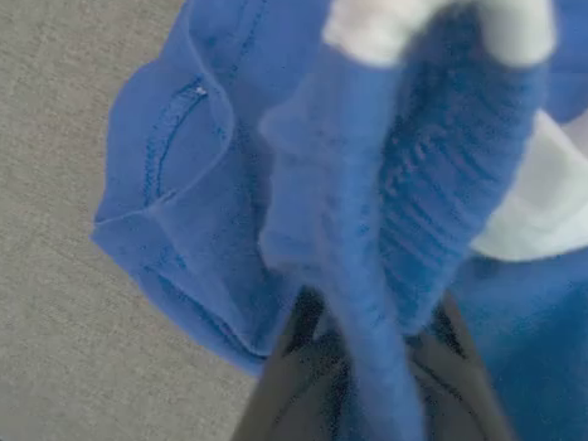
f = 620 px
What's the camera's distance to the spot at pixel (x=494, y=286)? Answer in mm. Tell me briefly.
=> Roughly 141 millimetres.
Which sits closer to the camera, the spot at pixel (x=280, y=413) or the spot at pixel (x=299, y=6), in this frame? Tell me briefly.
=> Looks like the spot at pixel (x=280, y=413).
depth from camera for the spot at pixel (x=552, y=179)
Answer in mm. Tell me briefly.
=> Depth: 134 millimetres.
